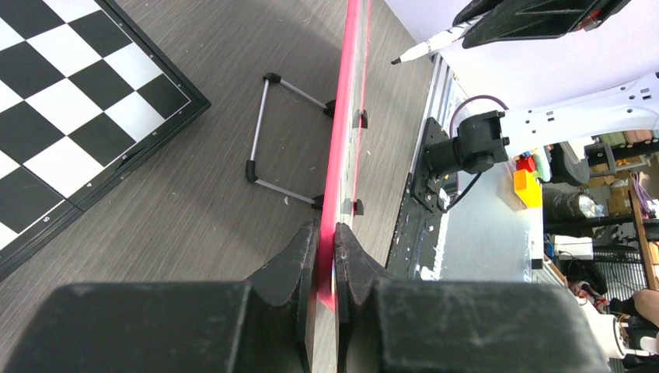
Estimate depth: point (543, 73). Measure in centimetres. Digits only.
75.4
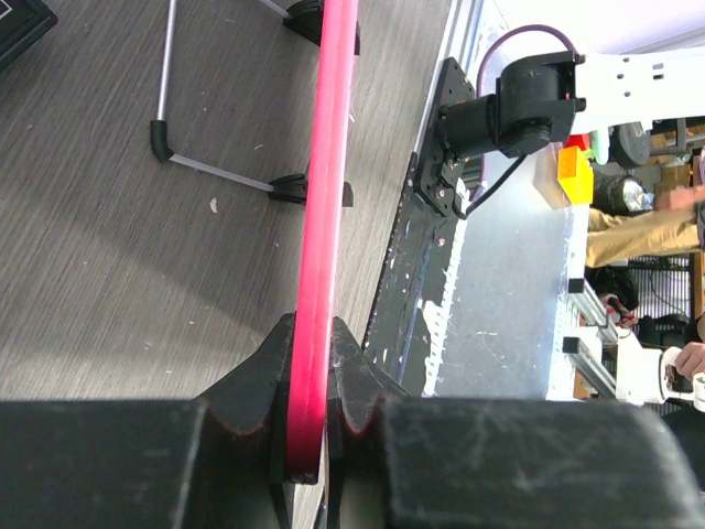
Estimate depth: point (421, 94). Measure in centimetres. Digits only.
55.4
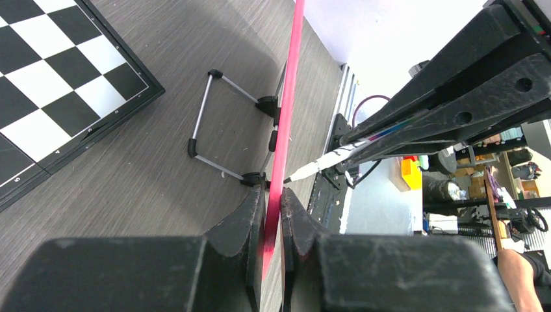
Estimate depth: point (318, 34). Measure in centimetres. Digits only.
78.7
